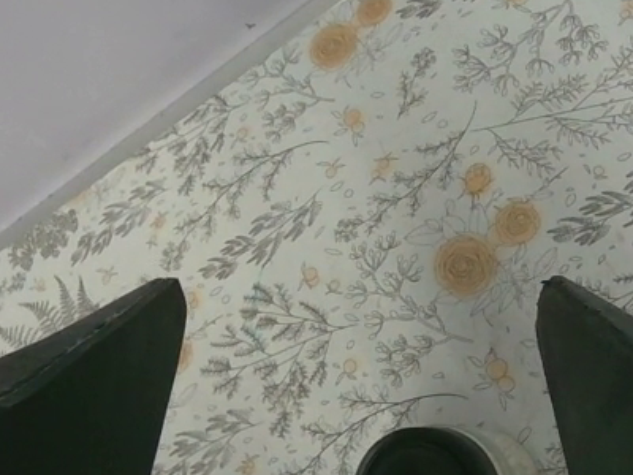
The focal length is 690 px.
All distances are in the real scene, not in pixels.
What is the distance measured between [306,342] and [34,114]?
28.7cm

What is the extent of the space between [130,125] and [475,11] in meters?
0.303

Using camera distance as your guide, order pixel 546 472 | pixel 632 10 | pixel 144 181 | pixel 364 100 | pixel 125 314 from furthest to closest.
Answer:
pixel 144 181
pixel 364 100
pixel 632 10
pixel 546 472
pixel 125 314

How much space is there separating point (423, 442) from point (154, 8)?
37.0 centimetres

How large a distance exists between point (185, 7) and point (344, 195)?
190mm

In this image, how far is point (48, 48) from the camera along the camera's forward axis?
1.637 ft

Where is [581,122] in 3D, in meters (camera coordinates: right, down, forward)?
(0.162, -0.070, 0.406)

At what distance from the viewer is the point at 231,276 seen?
500mm

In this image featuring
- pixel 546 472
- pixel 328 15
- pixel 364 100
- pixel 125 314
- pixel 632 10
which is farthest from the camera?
pixel 328 15

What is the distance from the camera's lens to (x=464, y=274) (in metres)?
0.417

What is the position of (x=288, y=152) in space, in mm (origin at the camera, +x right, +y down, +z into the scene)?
(-20, -63, 506)

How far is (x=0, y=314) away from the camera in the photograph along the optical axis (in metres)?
0.607

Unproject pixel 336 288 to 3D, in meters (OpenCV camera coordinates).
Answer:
(0.014, 0.034, 0.458)

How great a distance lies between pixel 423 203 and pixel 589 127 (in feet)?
0.371

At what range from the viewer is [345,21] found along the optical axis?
0.513 m

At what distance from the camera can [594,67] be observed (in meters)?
0.411

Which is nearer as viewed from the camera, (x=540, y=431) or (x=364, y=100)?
(x=540, y=431)

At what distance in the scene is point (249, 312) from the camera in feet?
1.591

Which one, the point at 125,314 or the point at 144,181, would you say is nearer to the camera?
the point at 125,314

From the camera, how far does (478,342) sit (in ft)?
1.320

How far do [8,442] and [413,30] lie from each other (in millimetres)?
448

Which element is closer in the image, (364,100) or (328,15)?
(364,100)

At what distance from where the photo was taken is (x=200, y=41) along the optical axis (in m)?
0.548
